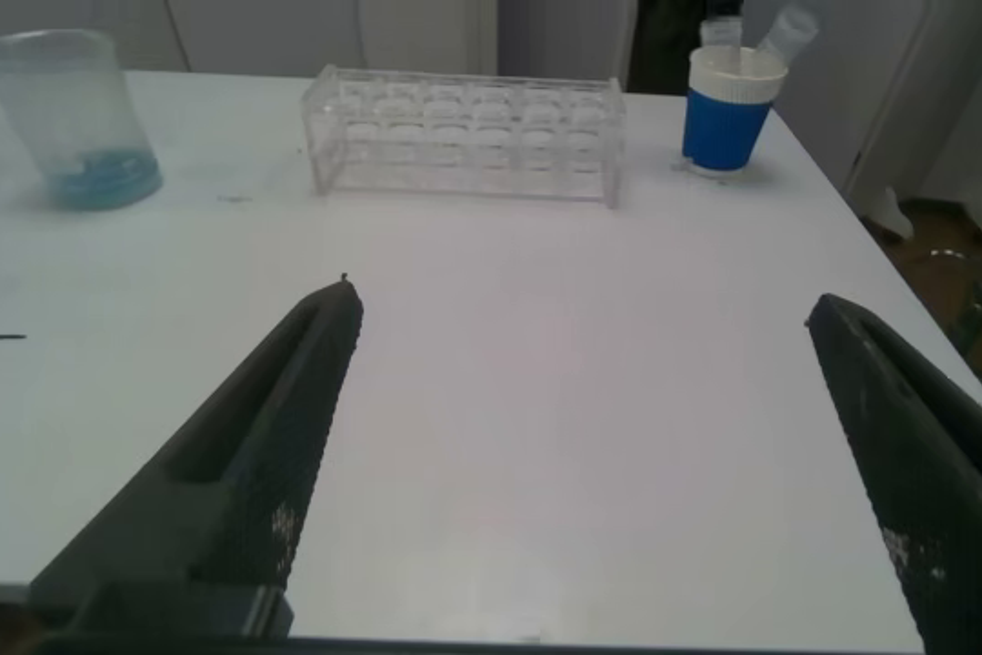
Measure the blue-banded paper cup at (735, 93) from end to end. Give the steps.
Physical size ≈ 10.3 cm
Endpoints: (728, 173), (740, 50)
Size in the image = √((740 - 728)² + (173 - 50)²) = 124 px
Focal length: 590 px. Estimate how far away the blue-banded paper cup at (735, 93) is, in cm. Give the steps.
Depth = focal length × physical size / size in the image = 590 × 10.3 / 124 = 49.0 cm
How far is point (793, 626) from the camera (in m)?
0.240
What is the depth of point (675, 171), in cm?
51.9
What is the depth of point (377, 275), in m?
0.393
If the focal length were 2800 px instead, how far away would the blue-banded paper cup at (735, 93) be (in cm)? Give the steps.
Depth = focal length × physical size / size in the image = 2800 × 10.3 / 124 = 232.6 cm
